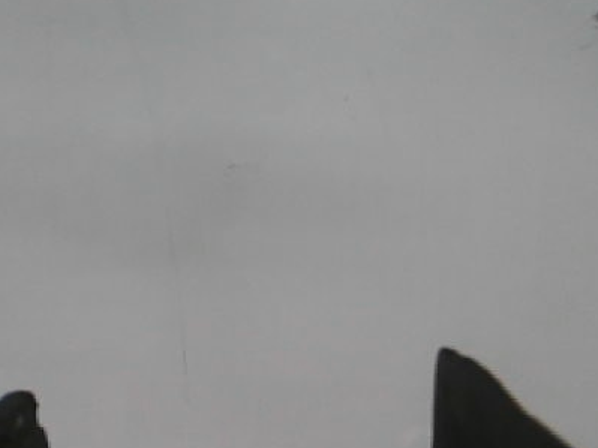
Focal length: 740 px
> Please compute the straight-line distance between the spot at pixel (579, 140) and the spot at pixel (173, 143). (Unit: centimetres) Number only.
17.3
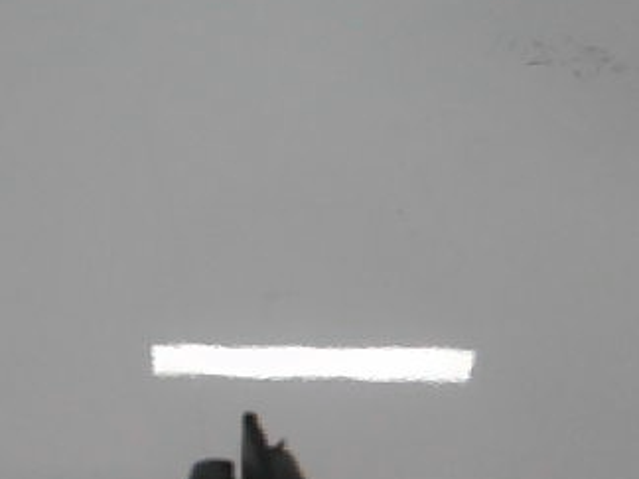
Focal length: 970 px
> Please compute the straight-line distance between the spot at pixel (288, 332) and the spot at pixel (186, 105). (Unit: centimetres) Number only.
9.0
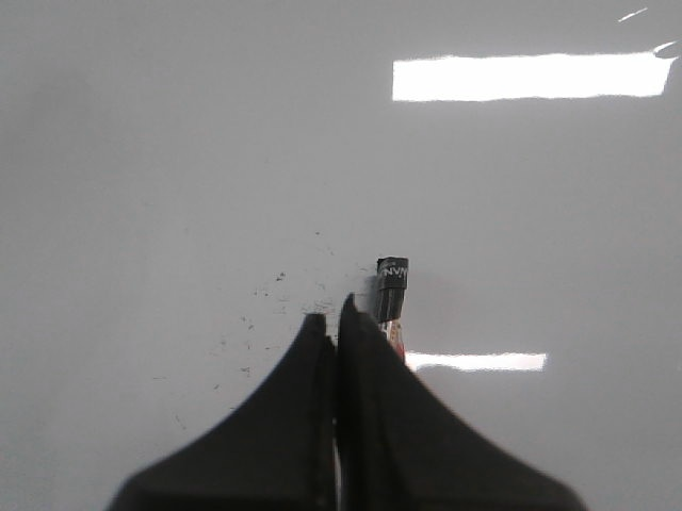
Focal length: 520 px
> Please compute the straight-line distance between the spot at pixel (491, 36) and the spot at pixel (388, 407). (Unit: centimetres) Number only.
40.8
